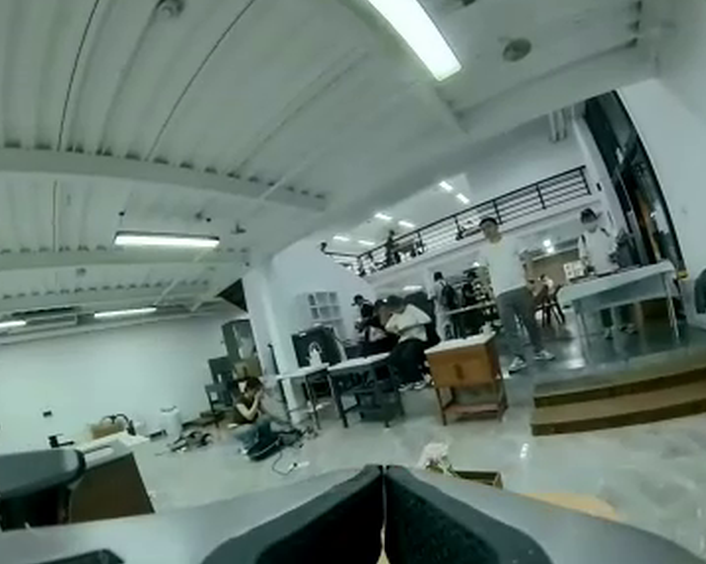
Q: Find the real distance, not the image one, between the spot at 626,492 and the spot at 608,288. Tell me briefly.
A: Somewhere around 2.26 meters.
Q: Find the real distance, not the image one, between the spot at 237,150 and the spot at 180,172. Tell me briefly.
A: Somewhere around 0.55 meters.
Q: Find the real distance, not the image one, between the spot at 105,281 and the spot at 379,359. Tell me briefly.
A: Somewhere around 4.63 meters.
